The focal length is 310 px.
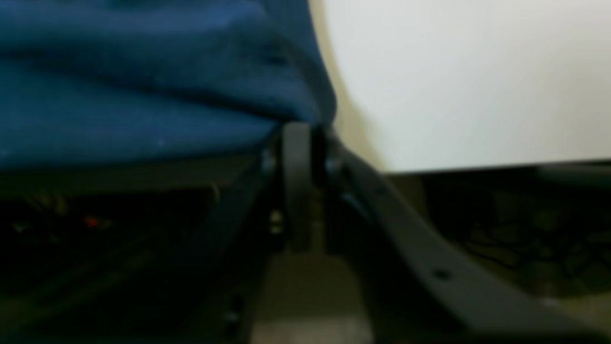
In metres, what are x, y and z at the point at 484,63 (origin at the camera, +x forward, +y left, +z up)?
(0.174, -0.103, 0.063)

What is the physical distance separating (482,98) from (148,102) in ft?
0.580

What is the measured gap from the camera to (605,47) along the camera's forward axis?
0.581 feet

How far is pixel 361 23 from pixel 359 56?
19 mm

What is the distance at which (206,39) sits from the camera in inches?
5.45

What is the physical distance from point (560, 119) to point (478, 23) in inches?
2.93

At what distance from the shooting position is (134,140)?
138mm

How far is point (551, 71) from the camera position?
0.176 metres

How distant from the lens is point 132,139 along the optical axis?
13.8cm

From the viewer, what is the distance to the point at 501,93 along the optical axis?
174 millimetres

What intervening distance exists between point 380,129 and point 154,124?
114 millimetres

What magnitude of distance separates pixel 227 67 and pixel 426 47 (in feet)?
0.366

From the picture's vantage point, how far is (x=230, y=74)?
5.51 inches

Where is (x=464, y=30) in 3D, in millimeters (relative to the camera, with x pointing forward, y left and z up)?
(173, -91, 82)

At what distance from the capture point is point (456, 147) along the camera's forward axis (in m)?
0.174

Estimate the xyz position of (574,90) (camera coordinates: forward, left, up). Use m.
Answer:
(0.177, -0.160, 0.048)

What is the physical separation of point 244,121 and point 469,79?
130 mm

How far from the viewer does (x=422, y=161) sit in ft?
0.566
